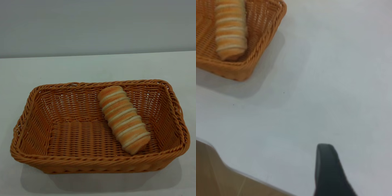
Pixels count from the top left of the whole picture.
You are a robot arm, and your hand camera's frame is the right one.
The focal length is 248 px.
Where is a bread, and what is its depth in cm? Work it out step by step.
Pixel: (229, 26)
Opposite edges: (215, 30), (247, 29)
Span in pixels = √((247 − 215)² + (30 − 29)²) = 32 px
True span ≈ 6.2 cm
Depth = focal length × true span ÷ span in pixels = 248 × 6.2 ÷ 32 = 48.1 cm
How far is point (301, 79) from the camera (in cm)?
51.1
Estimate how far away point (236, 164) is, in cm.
41.7
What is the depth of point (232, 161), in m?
0.42
